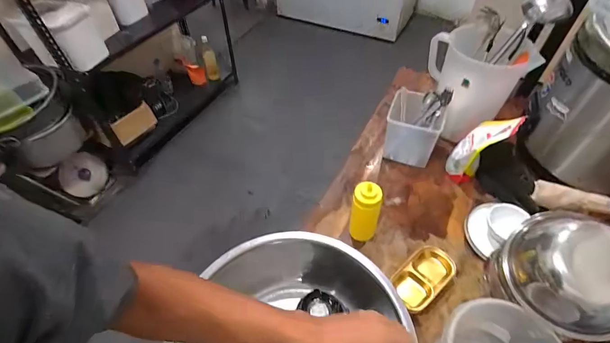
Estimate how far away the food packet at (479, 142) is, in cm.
83.2
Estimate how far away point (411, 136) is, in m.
0.83
